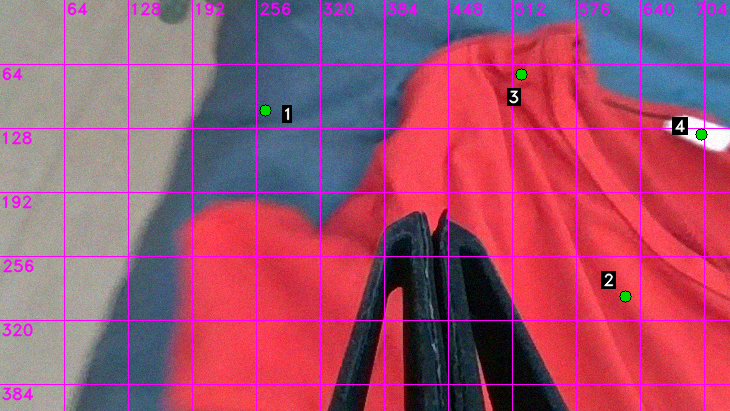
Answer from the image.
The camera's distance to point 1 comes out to 32.4 cm.
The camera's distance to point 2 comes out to 29.3 cm.
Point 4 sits 32.2 cm from the camera.
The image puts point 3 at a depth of 31.9 cm.
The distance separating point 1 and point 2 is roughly 19.9 cm.
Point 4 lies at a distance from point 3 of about 9.9 cm.
